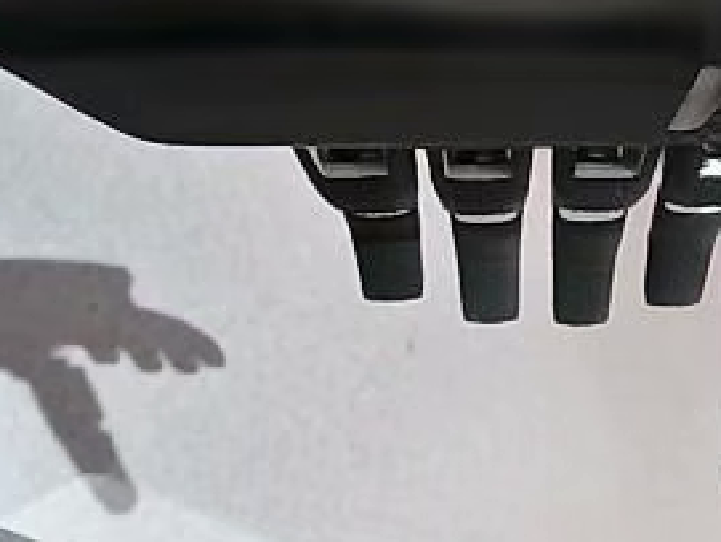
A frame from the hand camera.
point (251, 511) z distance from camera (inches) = 26
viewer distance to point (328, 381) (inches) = 28
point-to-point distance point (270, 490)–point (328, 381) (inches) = 4
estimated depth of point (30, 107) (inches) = 25
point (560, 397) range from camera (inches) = 32
